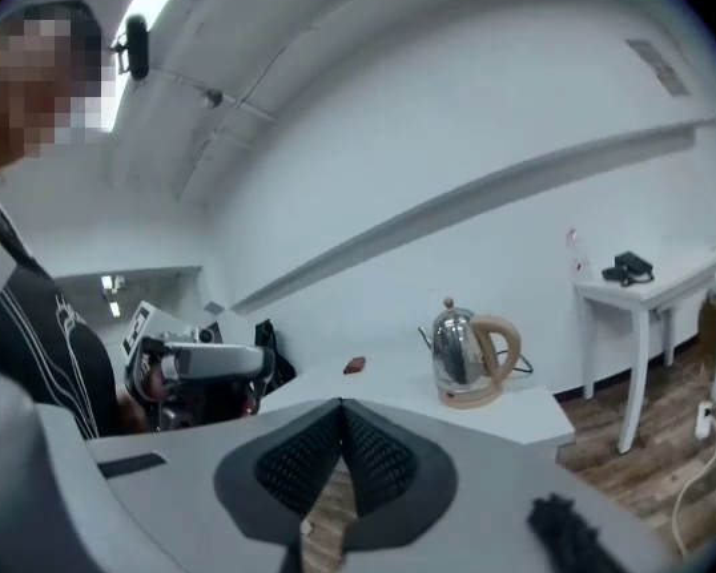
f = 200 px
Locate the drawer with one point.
not in this picture
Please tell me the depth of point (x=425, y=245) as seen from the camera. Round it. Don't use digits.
one hundred twenty-two centimetres
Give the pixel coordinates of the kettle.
(x=467, y=348)
